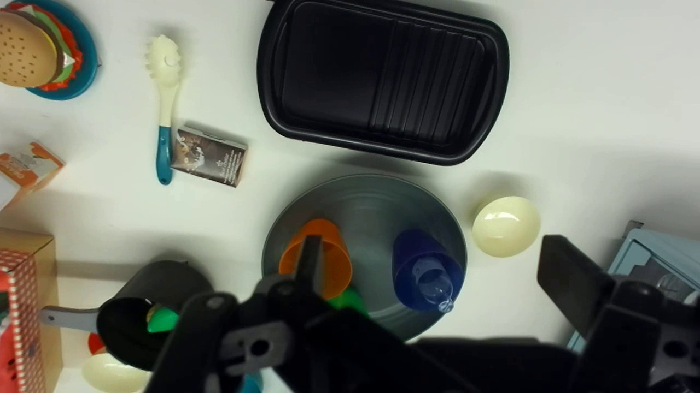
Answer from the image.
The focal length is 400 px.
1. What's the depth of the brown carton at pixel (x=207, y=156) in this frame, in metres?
0.442 metres
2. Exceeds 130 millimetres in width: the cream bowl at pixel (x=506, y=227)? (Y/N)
N
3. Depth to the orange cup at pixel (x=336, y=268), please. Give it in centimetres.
45.2 centimetres
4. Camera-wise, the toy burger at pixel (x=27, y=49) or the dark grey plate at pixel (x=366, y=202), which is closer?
the toy burger
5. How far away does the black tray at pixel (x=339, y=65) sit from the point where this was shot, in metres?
0.419 metres
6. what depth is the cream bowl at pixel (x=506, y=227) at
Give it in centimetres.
48.9 centimetres
